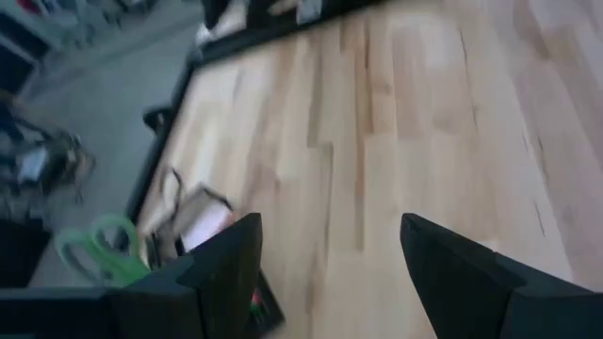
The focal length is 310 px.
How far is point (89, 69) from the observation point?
10.635 ft

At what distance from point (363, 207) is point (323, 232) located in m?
0.057

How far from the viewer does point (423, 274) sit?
0.089 meters

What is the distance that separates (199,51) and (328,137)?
439 millimetres

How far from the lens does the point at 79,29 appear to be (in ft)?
11.777

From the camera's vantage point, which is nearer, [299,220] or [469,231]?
[469,231]

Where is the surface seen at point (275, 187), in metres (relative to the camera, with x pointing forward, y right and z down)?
(0.443, -0.042, 0.033)

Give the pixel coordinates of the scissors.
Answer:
[94,250]

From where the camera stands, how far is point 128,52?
10.012ft

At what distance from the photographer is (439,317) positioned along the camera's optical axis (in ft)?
0.266

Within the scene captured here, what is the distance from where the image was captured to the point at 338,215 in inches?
15.05

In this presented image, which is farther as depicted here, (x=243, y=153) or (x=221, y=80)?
(x=221, y=80)

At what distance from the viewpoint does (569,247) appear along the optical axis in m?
0.277

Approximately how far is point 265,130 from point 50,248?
89.21 inches

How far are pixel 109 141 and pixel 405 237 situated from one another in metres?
2.724

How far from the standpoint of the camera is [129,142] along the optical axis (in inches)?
87.79

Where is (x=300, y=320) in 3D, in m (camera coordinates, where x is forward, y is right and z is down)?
(0.337, -0.005, 0.173)

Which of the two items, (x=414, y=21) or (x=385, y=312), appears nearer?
(x=385, y=312)
